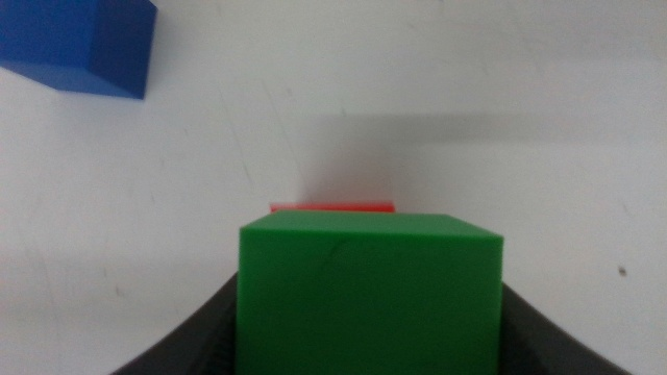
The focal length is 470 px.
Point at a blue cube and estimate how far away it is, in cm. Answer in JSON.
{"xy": [75, 42], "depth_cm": 19.7}
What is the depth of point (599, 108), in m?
0.230
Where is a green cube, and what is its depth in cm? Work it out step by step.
Position in the image: (371, 286)
Opposite edges: (238, 293), (500, 293)
Size in the image = 500 - 238 = 262 px
True size: about 5.2 cm
Distance from the camera = focal length * true size / size in the image = 470 * 5.2 / 262 = 9.3 cm
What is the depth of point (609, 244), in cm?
22.3
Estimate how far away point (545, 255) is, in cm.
22.5
